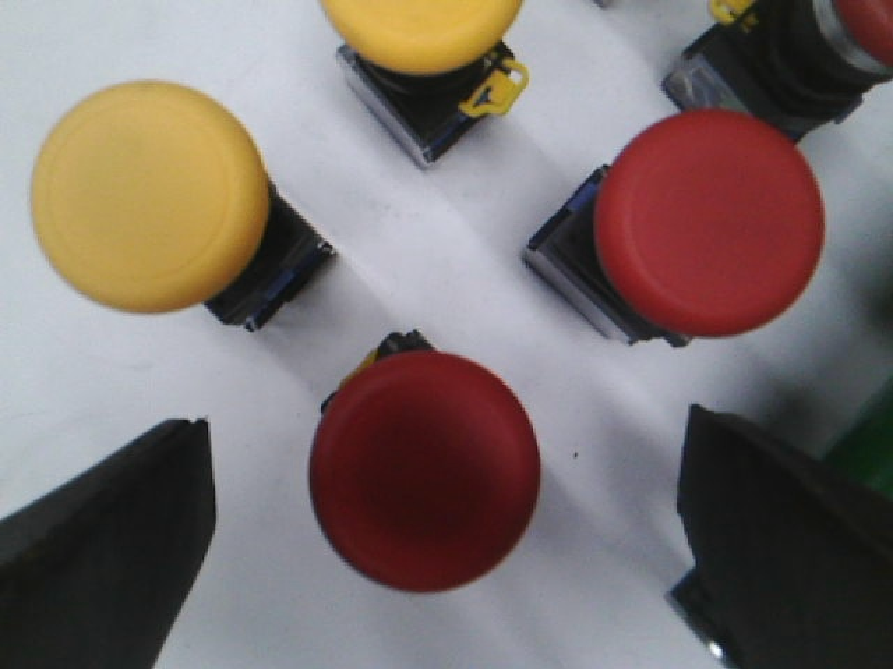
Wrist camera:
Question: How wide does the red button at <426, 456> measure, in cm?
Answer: My estimate is 3.7 cm.

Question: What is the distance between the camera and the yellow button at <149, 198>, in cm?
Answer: I'd estimate 11.1 cm.

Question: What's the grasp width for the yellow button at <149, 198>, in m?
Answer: Something like 0.037 m.

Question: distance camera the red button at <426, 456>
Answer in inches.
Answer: 4.4 in, roughly.

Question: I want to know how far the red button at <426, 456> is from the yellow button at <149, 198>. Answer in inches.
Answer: They're about 2.4 in apart.

